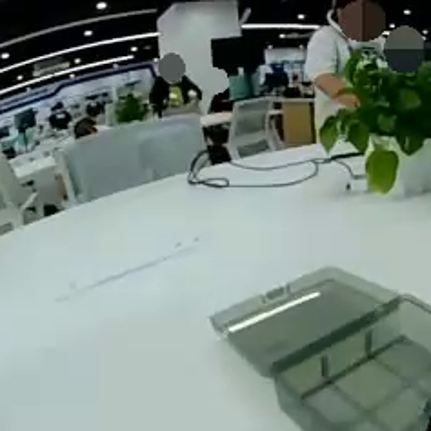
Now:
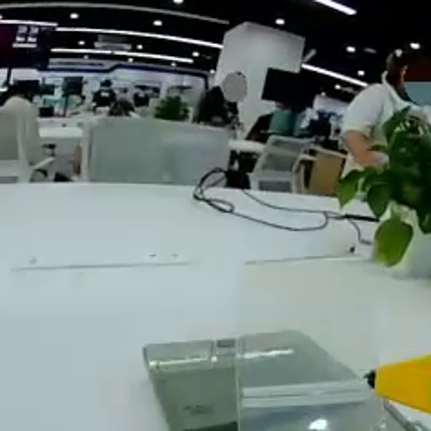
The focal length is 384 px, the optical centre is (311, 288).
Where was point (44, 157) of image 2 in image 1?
[28, 195]
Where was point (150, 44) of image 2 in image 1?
[86, 55]
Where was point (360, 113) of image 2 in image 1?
[320, 56]
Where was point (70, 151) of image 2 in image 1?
[50, 181]
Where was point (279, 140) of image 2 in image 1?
[244, 105]
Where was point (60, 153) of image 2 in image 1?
[41, 186]
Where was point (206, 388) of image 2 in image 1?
[273, 329]
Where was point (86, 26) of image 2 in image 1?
[19, 60]
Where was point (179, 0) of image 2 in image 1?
[102, 6]
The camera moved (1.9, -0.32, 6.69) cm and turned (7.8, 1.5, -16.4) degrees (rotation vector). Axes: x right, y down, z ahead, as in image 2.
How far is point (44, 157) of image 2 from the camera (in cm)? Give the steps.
In image 1: (28, 195)
Lens distortion: too large to triangulate
Depth ≈ 165.6 cm
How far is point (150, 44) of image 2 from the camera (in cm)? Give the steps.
In image 1: (86, 55)
Lens distortion: too large to triangulate
Depth ≈ 502.9 cm
